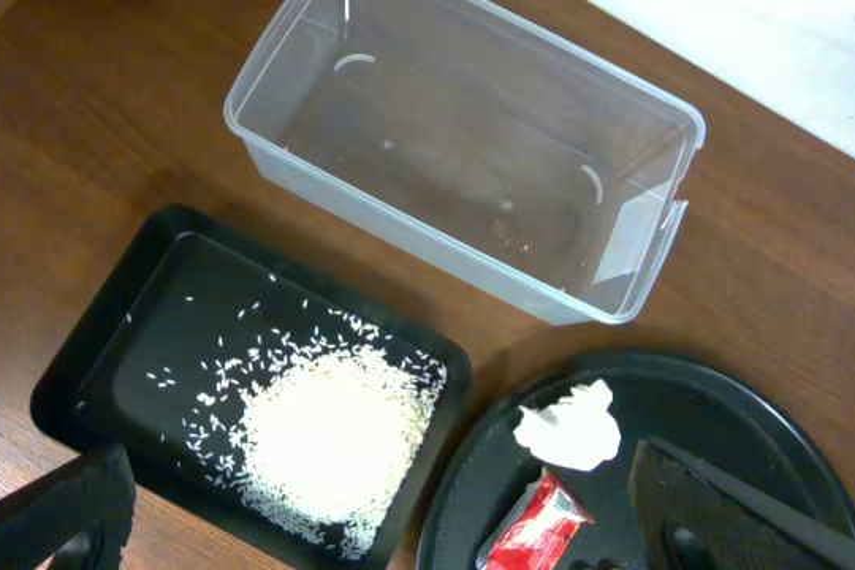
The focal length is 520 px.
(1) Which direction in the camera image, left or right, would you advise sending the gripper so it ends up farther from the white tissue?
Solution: Left
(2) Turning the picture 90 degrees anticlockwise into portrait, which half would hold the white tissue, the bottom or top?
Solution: Top
